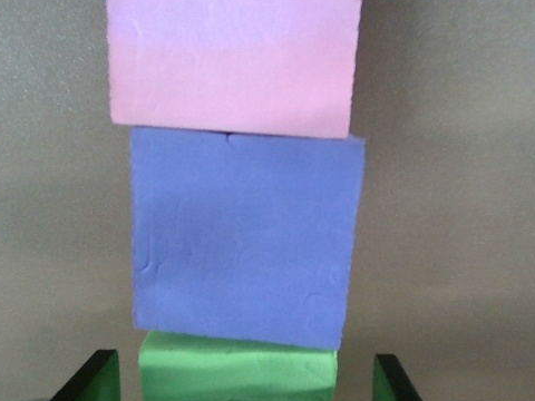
**Width across the purple block at <244, 217>, please.**
approx. 58 mm

**Give me the direct distance from the pink block at <232, 33> to the purple block at <244, 217>.**
approx. 45 mm

